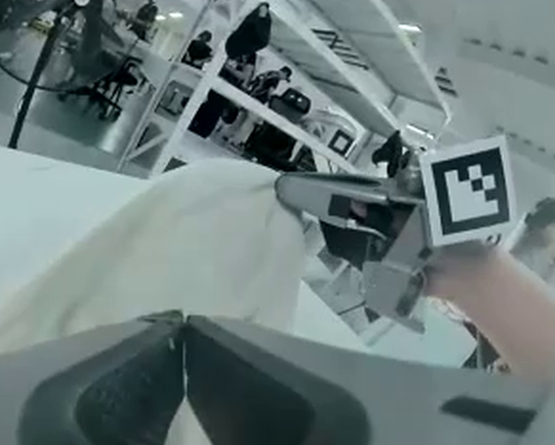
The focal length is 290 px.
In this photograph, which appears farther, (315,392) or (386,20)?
(386,20)

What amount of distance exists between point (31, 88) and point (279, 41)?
1.366 meters

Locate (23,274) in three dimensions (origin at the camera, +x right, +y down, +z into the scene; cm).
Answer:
(-21.6, 5.5, 19.0)

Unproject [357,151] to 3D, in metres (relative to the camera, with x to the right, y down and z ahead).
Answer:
(0.782, -0.652, 2.787)

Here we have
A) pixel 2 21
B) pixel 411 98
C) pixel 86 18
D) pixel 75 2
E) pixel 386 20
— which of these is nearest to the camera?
pixel 2 21

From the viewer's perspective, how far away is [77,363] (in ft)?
0.190

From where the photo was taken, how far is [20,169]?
0.923 ft

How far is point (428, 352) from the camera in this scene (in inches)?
62.88

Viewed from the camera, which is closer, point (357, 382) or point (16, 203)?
point (357, 382)

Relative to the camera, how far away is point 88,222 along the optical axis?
0.309m

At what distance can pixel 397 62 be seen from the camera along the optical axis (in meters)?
1.919

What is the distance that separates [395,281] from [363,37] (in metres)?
2.140

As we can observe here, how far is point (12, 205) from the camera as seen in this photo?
9.06 inches

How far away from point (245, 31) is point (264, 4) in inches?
6.33

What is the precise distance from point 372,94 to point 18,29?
71.63 inches

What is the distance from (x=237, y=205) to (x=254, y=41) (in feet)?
3.461

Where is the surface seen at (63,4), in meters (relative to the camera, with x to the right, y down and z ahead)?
(-0.704, -0.773, 0.642)

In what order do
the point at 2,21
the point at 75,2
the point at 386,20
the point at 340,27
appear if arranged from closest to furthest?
the point at 2,21, the point at 75,2, the point at 386,20, the point at 340,27

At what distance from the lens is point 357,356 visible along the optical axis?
0.272ft

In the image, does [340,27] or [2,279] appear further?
[340,27]

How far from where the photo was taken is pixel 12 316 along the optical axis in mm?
154

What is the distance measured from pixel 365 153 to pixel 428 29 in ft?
4.602

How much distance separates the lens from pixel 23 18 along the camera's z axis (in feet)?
1.808
